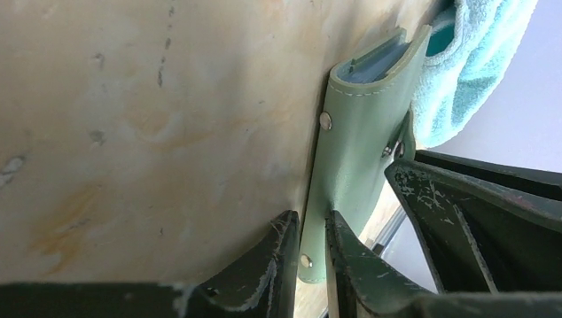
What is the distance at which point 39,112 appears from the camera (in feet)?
0.170

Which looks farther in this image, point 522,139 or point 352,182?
point 522,139

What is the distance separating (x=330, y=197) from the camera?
0.146m

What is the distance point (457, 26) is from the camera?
0.204 m

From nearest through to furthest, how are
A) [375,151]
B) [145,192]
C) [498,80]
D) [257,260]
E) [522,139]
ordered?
[145,192] → [257,260] → [375,151] → [498,80] → [522,139]

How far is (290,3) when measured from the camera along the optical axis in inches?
3.57

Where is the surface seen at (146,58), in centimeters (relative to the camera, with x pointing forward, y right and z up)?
(6.3, -2.1, 1.6)

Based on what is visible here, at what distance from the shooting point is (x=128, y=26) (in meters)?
0.058

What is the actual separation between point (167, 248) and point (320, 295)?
209 mm

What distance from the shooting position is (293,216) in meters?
0.147

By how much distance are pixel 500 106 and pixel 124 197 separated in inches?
23.48

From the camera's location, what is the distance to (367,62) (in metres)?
0.137

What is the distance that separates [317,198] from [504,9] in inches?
8.63

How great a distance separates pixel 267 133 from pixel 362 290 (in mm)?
50

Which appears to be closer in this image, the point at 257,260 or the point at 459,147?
the point at 257,260

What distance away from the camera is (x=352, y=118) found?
0.408 feet

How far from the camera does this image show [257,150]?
10.7 cm

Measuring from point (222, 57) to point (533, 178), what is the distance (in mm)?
129

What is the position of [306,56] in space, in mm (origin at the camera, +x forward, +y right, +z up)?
(108, 7, 29)

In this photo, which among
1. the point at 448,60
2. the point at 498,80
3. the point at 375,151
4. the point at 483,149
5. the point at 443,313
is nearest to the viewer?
the point at 443,313

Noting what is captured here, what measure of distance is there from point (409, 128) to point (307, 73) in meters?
0.078

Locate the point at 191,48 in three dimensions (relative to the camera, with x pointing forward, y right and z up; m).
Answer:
(0.070, -0.016, 0.020)

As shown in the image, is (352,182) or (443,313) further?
(352,182)
